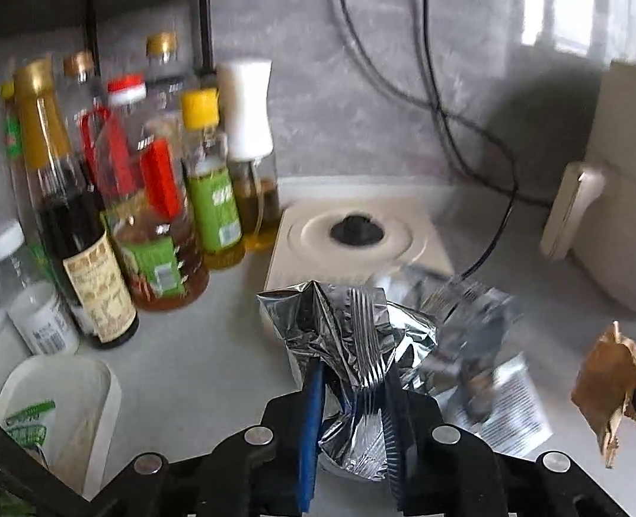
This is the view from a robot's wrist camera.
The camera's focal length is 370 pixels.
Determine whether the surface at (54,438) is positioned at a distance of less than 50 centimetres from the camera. Yep.
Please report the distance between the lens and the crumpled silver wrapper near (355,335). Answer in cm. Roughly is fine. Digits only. 12
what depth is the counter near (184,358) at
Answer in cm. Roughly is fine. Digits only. 28
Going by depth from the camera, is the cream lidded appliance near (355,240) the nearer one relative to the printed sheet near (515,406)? Nope.
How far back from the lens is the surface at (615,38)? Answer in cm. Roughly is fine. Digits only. 30
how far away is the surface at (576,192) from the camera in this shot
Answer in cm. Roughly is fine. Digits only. 29
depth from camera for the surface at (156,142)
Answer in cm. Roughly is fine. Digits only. 26
